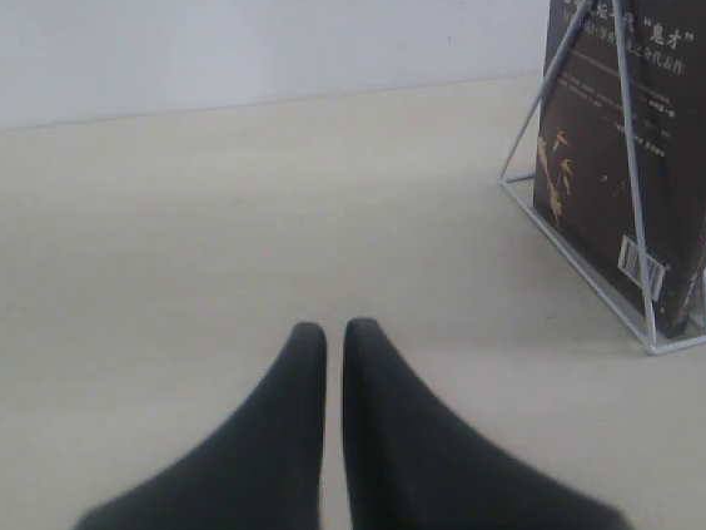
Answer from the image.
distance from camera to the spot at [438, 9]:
61.7 cm
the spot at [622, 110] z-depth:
34.0 cm
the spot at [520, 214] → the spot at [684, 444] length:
20.2 cm
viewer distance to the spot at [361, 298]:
39.4 cm
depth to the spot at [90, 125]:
63.9 cm
